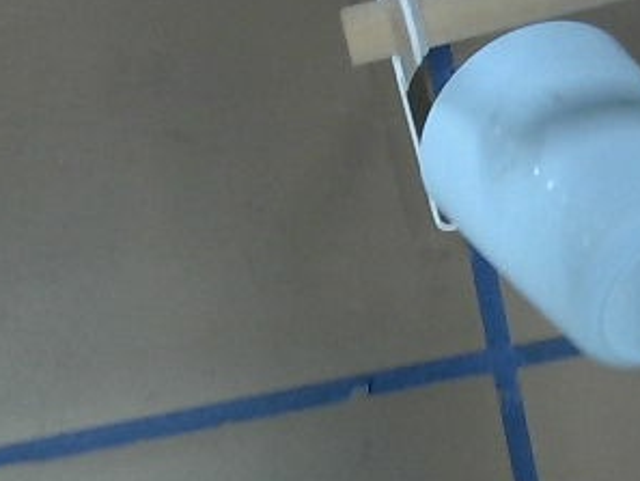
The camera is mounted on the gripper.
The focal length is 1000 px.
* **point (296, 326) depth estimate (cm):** 40.7
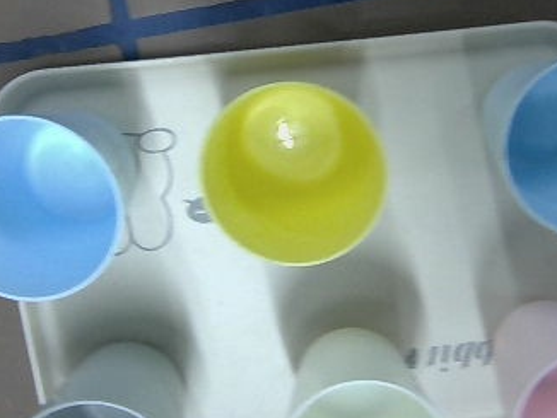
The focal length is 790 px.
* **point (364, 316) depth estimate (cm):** 36.4
